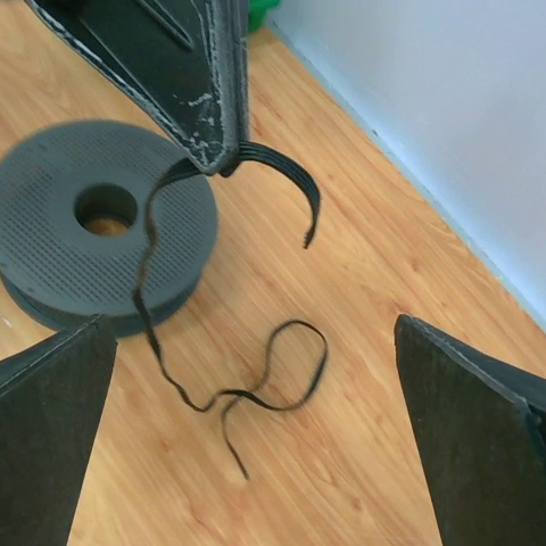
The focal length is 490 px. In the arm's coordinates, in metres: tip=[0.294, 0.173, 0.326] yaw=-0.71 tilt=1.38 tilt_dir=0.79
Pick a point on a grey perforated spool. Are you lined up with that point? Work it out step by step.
Grey perforated spool: at (76, 175)
Going straight down, the gripper lands at: (138, 459)
Gap right in the picture ≈ -0.087 m
Gap up in the picture ≈ 0.225 m
Picture right, in the arm's axes = (cos(yaw), sin(yaw)) = (cos(-0.71), sin(-0.71)) = (0.758, -0.652)
Picture up, in the arm's axes = (-sin(yaw), cos(yaw)) = (0.652, 0.758)
Move = gap right · picture right + gap up · picture up = -0.087 · (0.758, -0.652) + 0.225 · (0.652, 0.758) = (0.081, 0.227) m
New position = tip + move = (0.294, 0.173) + (0.081, 0.227) = (0.375, 0.400) m
Length of the move = √(0.081² + 0.227²) = 0.241 m
Lined up (within 0.02 m)? 0.241 ≥ 0.02, so no
